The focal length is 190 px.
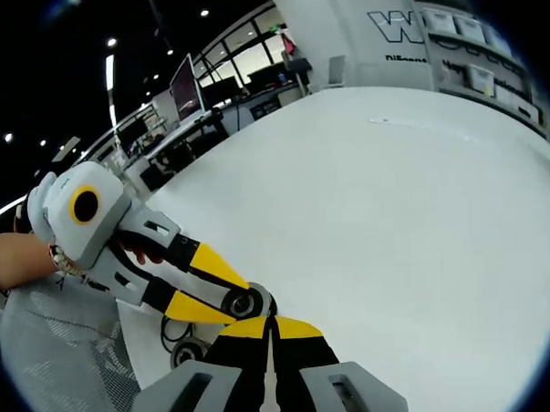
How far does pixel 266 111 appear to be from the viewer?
2.025 metres

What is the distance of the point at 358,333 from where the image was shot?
10.0 cm

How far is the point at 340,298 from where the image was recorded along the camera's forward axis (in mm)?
125

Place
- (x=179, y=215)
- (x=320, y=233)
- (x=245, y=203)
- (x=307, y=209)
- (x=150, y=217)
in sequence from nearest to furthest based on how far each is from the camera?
(x=150, y=217) < (x=320, y=233) < (x=307, y=209) < (x=245, y=203) < (x=179, y=215)

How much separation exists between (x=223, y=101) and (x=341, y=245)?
2790 millimetres

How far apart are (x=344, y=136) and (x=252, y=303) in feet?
1.093

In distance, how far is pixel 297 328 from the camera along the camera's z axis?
8.2 cm

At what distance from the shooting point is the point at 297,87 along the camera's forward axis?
213.6cm

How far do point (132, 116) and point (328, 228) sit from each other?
19.486ft

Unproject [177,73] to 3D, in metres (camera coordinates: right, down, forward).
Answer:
(-0.390, -0.553, 0.577)

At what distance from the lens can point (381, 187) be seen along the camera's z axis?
0.656 ft

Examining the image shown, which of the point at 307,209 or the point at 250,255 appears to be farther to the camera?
the point at 307,209

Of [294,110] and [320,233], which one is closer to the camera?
[320,233]

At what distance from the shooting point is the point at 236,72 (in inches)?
128.63

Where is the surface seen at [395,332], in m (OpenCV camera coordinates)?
(0.081, 0.081, 0.089)

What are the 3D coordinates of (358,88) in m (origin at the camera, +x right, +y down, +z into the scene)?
(0.413, -0.589, 0.765)

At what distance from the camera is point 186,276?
194 millimetres

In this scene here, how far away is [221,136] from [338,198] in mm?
709

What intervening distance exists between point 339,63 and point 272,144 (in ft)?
6.560

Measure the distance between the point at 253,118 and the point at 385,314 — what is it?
7.023ft

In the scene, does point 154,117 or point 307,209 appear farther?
point 154,117

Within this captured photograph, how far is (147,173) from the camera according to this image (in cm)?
301.5

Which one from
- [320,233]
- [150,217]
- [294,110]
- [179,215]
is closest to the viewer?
[150,217]
